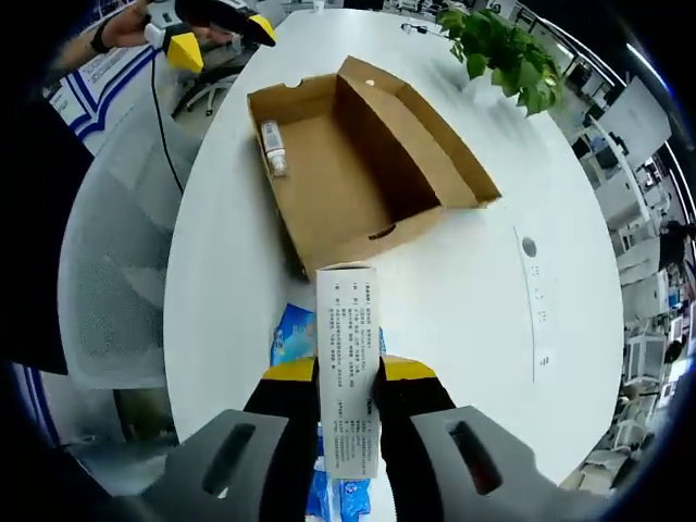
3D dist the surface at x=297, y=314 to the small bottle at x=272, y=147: 9.5 inches
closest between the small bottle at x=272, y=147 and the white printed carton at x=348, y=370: the white printed carton
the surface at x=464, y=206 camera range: 10.2 inches
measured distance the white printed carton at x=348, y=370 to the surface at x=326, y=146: 13.3 inches
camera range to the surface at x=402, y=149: 9.6 inches
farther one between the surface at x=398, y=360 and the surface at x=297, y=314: the surface at x=297, y=314
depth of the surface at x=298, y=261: 11.1 inches
